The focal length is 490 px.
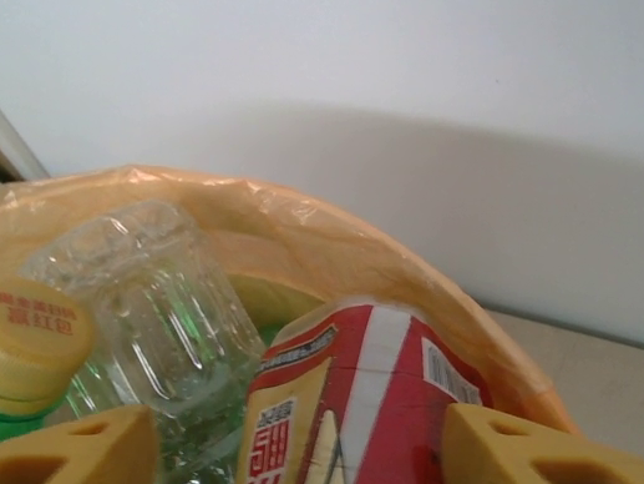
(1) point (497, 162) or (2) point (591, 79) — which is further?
(1) point (497, 162)

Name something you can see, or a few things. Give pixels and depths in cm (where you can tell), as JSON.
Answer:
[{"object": "white wall", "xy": [397, 55], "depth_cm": 31.0}, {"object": "plastic bottles", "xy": [177, 332]}]

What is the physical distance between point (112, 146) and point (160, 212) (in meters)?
0.40

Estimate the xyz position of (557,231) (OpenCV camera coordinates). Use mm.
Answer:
(175, -8, 373)

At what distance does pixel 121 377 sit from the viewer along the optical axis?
6.04 inches

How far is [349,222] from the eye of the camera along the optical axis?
148 millimetres

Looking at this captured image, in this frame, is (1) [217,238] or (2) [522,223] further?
(2) [522,223]

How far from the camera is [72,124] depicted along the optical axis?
0.52 m

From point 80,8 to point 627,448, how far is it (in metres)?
0.54

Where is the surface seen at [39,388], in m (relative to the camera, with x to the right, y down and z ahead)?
(-0.063, 0.033, 0.105)

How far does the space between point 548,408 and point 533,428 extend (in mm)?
33

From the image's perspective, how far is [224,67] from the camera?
371 mm

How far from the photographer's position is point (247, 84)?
0.38 m

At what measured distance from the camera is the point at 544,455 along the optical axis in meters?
0.07

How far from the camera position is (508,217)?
0.38 metres

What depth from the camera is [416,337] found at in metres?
0.10

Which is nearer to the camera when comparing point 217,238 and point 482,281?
point 217,238

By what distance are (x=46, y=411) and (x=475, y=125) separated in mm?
297
